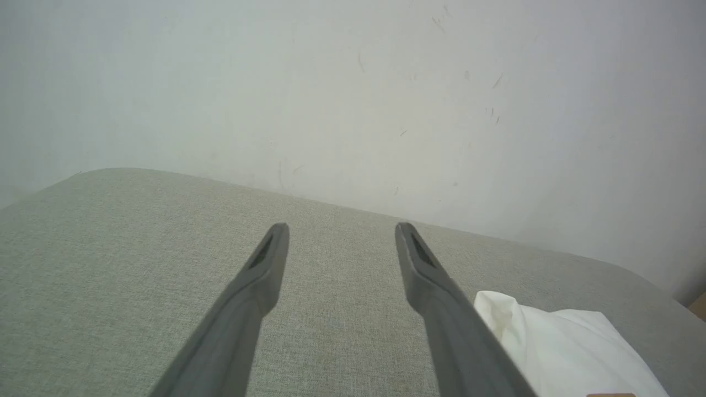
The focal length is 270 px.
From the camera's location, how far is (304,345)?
22.1 centimetres

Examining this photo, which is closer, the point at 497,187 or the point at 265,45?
the point at 265,45

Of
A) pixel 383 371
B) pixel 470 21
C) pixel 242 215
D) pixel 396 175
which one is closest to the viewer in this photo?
pixel 383 371

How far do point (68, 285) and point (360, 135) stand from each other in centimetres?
48.8

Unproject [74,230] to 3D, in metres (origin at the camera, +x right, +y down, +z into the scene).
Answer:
(-0.304, 0.042, 0.286)

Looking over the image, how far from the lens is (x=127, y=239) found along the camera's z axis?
0.289 metres

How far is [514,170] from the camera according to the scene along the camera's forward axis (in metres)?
0.611

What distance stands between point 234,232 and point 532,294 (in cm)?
37.5

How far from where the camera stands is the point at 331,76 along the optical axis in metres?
0.525

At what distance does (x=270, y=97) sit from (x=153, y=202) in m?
0.294

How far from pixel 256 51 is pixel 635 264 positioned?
1117mm

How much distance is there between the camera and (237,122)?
1.878 feet

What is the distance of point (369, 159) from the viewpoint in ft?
1.989

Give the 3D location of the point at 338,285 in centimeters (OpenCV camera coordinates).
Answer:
(-1.3, 10.0, 28.7)

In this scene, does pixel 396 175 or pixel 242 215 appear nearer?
pixel 242 215

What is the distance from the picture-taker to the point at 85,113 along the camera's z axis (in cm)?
56.4

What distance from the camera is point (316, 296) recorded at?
26.8cm

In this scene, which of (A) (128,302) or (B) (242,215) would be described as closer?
(A) (128,302)

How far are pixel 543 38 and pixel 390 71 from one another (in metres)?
0.288

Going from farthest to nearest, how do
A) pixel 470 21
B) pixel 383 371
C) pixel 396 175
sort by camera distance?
pixel 396 175 → pixel 470 21 → pixel 383 371

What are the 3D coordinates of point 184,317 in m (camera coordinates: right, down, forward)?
(-0.138, 0.105, 0.221)

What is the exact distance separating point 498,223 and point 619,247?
368 mm

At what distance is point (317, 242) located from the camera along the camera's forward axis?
1.143ft
